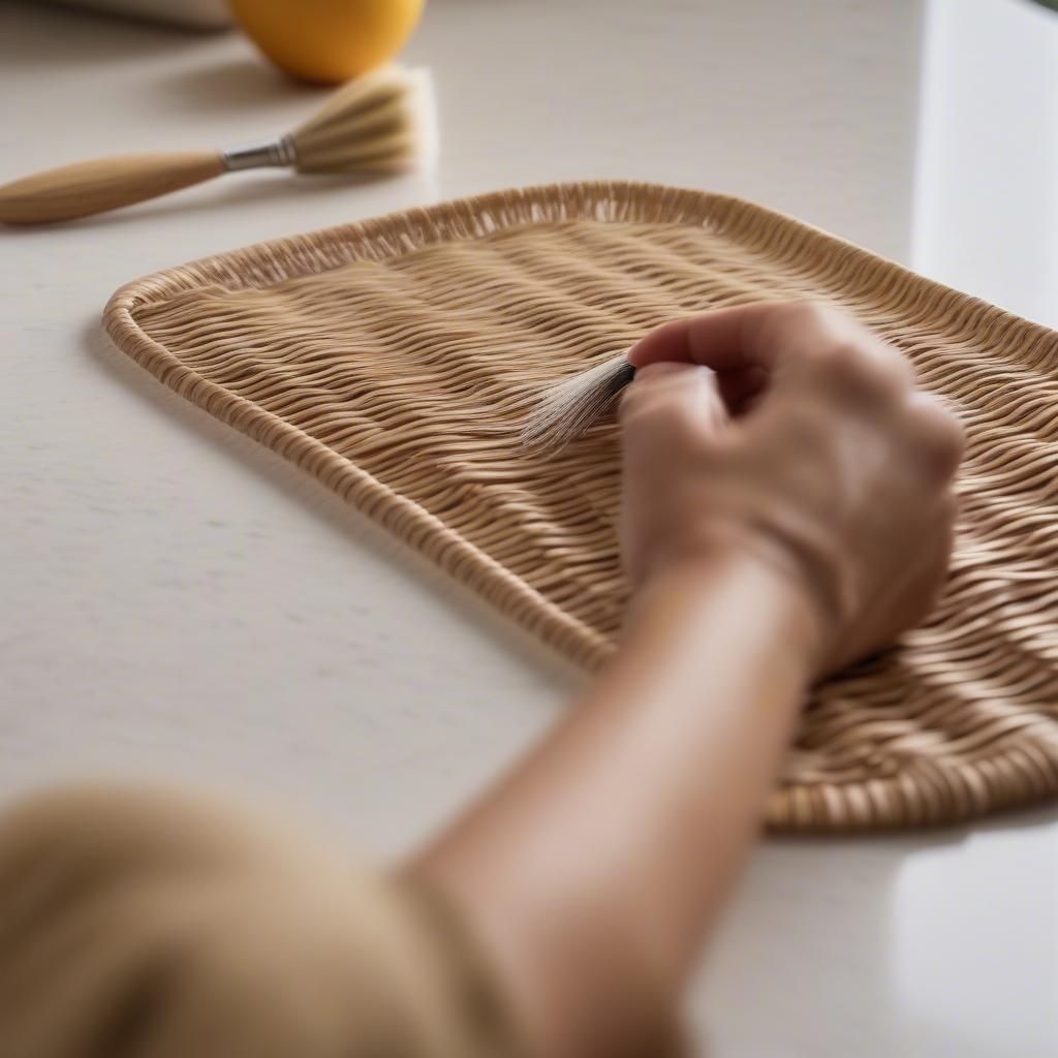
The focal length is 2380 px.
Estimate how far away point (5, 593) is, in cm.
57.4
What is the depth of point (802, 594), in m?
0.48
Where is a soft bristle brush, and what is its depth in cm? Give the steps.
Pixel: (576, 404)
Edges: (525, 445), (628, 363)
Size in the image = sqrt((628 - 525)**2 + (445 - 363)**2) = 132 px
True size ~ 3.4 cm
Distance from the camera = focal length * true size / size in the image = 2380 * 3.4 / 132 = 61.3 cm
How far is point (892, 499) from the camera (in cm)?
50.5
